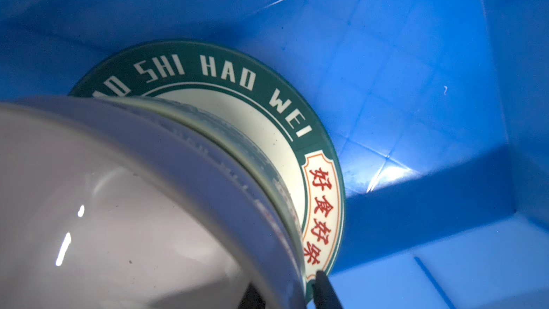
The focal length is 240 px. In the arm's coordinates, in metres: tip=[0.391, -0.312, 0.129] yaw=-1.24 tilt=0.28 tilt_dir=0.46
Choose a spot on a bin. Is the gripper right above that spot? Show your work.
Bin: pixel (423, 48)
Where the gripper would land: (288, 205)
Gap right in the image: about 0.099 m
Gap up in the image: about 0.103 m
Image right, in the arm's axes = (cos(yaw), sin(yaw)) = (cos(-1.24), sin(-1.24)) = (0.325, -0.946)
Image up, in the arm's axes = (-sin(yaw), cos(yaw)) = (0.946, 0.325)
Move = gap right * image right + gap up * image up = 0.099 * (0.325, -0.946) + 0.103 * (0.946, 0.325) = (0.130, -0.060) m
New position = tip + move = (0.391, -0.312) + (0.130, -0.060) = (0.521, -0.372) m
Distance to move = sqrt(0.130^2 + (-0.060)^2) = 0.143 m
Lined up (within 0.02 m)? 0.143 >= 0.02, so no
